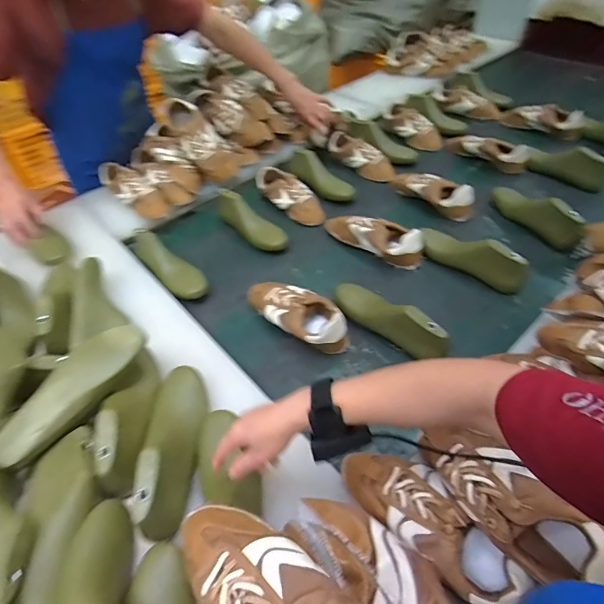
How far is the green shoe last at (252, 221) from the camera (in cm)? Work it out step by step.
Opposite edges: (219, 192), (286, 248)
Physical size across the line of sight: about 22.2 cm
Apparent size = sqrt((286 - 219)^2 + (248 - 192)^2) = 87 px
Focal length: about 390 px
Distance = focal length * physical size / apparent size = 390 * 22.2 / 87 = 99.5 cm
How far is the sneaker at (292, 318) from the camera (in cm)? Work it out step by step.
Opposite edges: (248, 289), (349, 345)
Physical size across the line of sight: about 23.5 cm
Apparent size = sqrt((349 - 248)^2 + (345 - 289)^2) = 115 px
Distance = focal length * physical size / apparent size = 390 * 23.5 / 115 = 79.7 cm
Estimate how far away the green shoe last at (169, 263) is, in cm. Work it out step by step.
Opposite edges: (136, 232), (202, 298)
Physical size across the line of sight: about 21.3 cm
Apparent size = sqrt((202 - 136)^2 + (298 - 232)^2) = 93 px
Distance = focal length * physical size / apparent size = 390 * 21.3 / 93 = 89.3 cm
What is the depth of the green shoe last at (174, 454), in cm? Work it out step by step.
Opposite edges: (190, 366), (148, 538)
Physical size across the line of sight: about 26.0 cm
Apparent size = sqrt((190 - 148)^2 + (538 - 366)^2) = 177 px
Distance = focal length * physical size / apparent size = 390 * 26.0 / 177 = 57.3 cm
